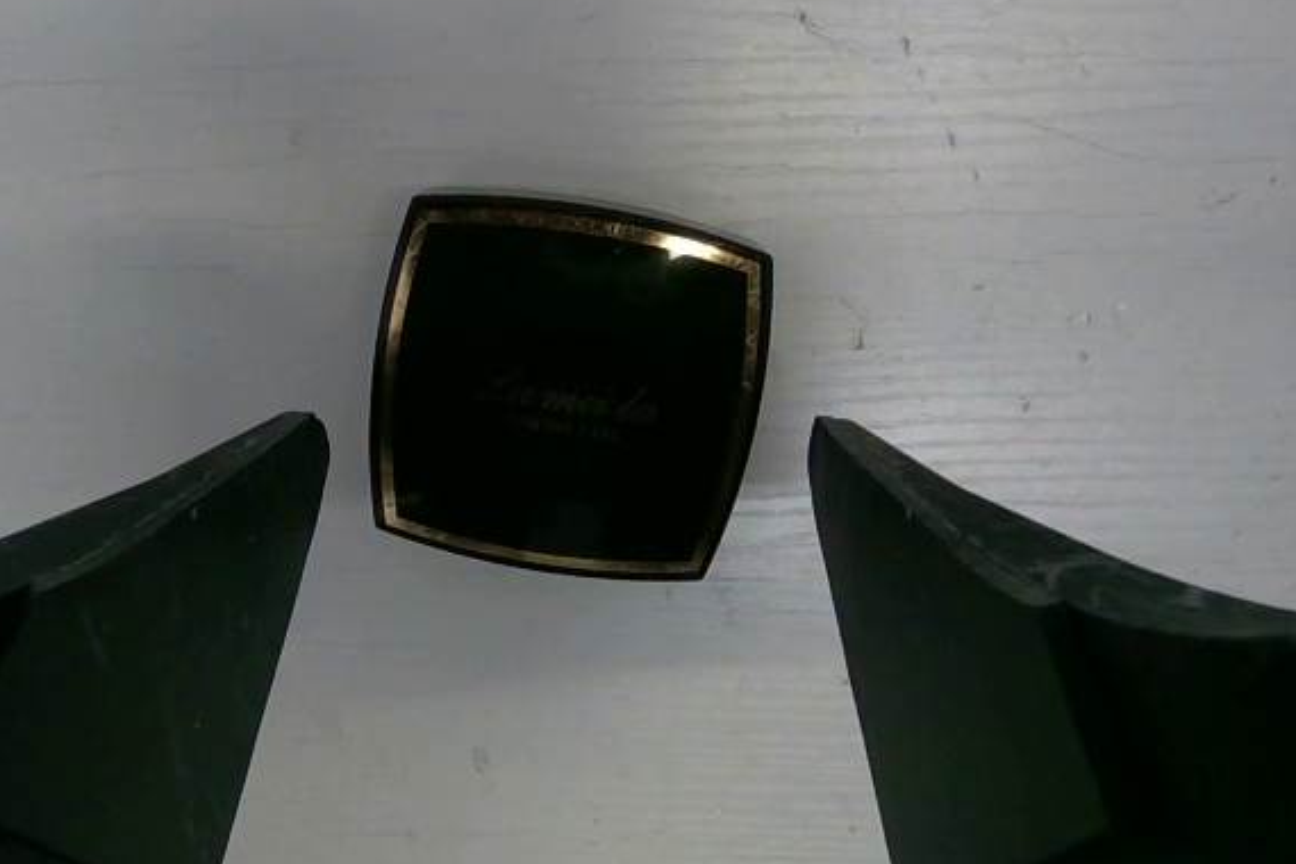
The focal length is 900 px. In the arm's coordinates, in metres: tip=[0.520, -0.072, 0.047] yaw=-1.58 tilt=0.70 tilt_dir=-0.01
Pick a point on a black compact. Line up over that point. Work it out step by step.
Black compact: pixel (567, 351)
Where the gripper would land: (563, 427)
Offset right in the image ≈ 0.001 m
Offset up in the image ≈ 0.014 m
Image right, in the arm's axes = (cos(yaw), sin(yaw)) = (cos(-1.58), sin(-1.58)) = (-0.009, -1.000)
Image up, in the arm's axes = (-sin(yaw), cos(yaw)) = (1.000, -0.009)
Move = offset right × image right + offset up × image up = 0.001 × (-0.009, -1.000) + 0.014 × (1.000, -0.009) = (0.014, -0.001) m
Target = tip + move = (0.520, -0.072) + (0.014, -0.001) = (0.534, -0.073) m
Distance to move = √(0.014² + (-0.001)²) = 0.014 m
Lined up to begin with (within 0.02 m)? 0.014 < 0.02, so yes
